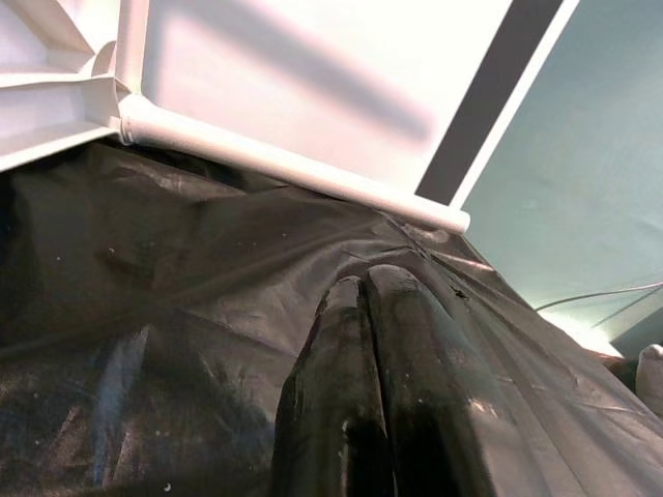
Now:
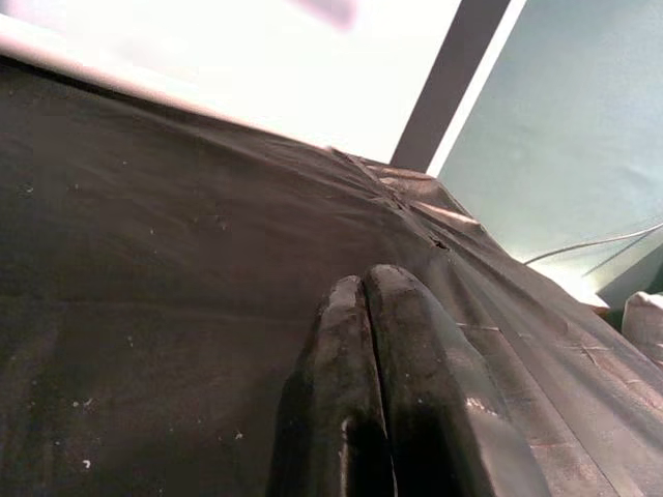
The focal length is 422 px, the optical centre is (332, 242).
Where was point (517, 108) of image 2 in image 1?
[532, 159]
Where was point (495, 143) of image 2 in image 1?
[510, 192]
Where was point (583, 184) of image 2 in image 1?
[597, 235]
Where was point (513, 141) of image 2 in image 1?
[528, 190]
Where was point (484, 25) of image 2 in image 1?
[502, 82]
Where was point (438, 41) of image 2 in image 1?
[458, 96]
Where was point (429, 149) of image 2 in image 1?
[445, 195]
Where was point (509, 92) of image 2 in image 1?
[524, 144]
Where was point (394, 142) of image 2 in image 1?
[412, 187]
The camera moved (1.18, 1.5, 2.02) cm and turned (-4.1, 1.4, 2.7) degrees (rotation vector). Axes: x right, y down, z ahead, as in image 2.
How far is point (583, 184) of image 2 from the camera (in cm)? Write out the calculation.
Match in image 1: (597, 235)
Lens distortion: small
Corrected for the turn = (597, 235) rotated by (4.1, -1.4, -2.7) degrees = (583, 193)
Disparity in y = 193 − 184 = 9 px, too small to triangulate
Depth by eye ≈ 83.0 cm
